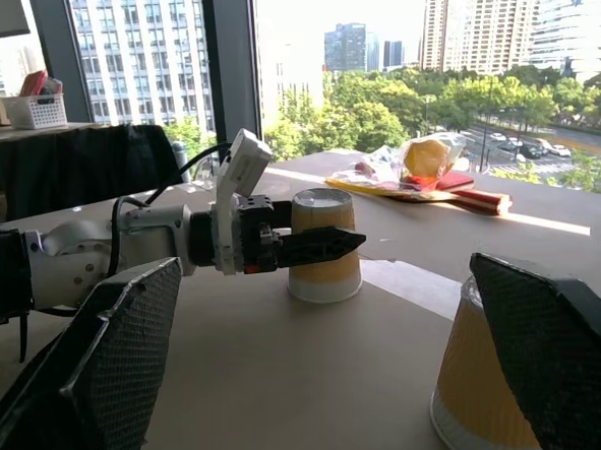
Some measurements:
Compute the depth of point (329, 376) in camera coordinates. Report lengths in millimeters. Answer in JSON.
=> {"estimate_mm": 275}
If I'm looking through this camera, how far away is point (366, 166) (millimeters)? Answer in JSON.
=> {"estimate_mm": 701}
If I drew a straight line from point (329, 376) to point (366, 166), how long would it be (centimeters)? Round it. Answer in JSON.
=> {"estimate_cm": 48}
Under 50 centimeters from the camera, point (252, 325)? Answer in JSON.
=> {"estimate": true}
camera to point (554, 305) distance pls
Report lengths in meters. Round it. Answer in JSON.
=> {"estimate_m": 0.07}
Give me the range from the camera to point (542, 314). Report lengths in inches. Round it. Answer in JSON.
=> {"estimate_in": 3}
